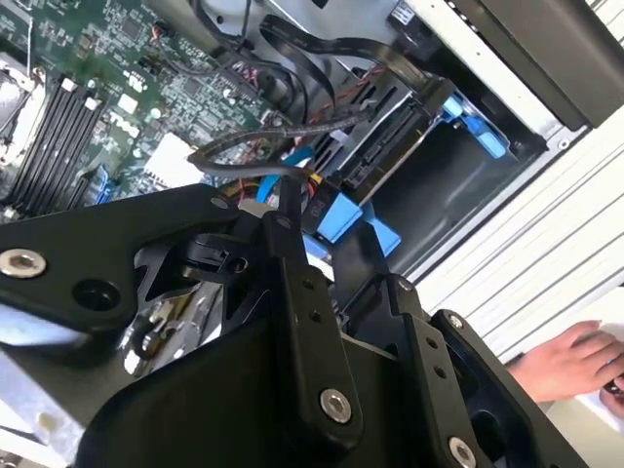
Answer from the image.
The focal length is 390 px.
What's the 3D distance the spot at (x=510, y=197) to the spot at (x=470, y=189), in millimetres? 30
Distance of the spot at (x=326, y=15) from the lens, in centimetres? 22.0
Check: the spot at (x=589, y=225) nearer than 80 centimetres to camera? yep
